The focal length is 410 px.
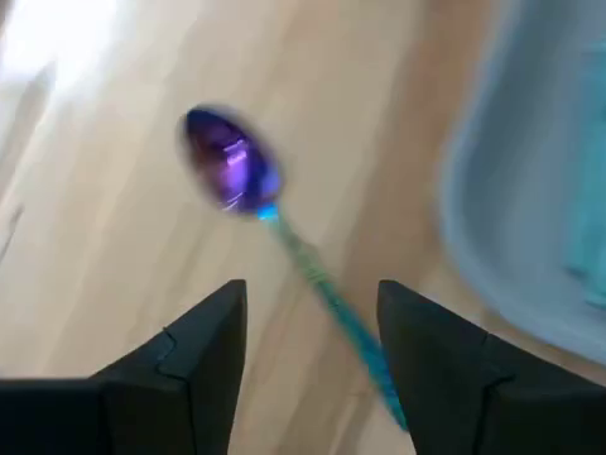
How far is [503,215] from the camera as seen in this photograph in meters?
0.20

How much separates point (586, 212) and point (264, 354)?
0.17 m

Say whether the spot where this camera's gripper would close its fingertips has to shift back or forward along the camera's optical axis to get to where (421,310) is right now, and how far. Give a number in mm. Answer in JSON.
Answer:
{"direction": "back", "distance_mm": 23}

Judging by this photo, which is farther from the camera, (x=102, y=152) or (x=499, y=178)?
(x=102, y=152)

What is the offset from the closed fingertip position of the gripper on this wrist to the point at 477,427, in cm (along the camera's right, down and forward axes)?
(2.3, 1.1, -4.6)

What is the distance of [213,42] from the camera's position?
25.9 cm

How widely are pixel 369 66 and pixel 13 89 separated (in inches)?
9.93

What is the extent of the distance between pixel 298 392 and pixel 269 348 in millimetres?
27

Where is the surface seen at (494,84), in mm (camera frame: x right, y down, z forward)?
(93, -70, 205)

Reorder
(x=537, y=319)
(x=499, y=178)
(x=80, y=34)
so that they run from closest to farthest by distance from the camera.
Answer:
1. (x=537, y=319)
2. (x=499, y=178)
3. (x=80, y=34)

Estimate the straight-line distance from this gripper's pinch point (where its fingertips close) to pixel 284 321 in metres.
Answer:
0.12

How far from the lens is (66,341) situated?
0.798ft

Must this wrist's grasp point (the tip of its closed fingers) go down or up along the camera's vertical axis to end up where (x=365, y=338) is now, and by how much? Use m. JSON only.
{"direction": "down", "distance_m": 0.037}

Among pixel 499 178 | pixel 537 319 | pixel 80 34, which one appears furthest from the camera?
pixel 80 34

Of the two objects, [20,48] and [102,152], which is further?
[20,48]

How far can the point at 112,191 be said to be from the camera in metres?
0.25

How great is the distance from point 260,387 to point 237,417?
21 mm

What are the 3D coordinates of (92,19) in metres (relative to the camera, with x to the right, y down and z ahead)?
(-0.149, -0.147, 0.280)

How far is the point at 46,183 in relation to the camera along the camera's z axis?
265mm

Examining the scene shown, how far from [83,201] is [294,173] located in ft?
0.46

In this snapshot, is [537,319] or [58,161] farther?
[58,161]

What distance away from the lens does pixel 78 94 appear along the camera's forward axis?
27.2 centimetres

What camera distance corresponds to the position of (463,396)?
6.7 centimetres

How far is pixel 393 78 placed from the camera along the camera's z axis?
0.765 ft

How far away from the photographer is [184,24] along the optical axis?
0.869 ft

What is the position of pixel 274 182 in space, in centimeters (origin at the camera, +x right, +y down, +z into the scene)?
(-1.6, -2.5, 23.2)

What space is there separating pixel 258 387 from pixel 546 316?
0.469ft
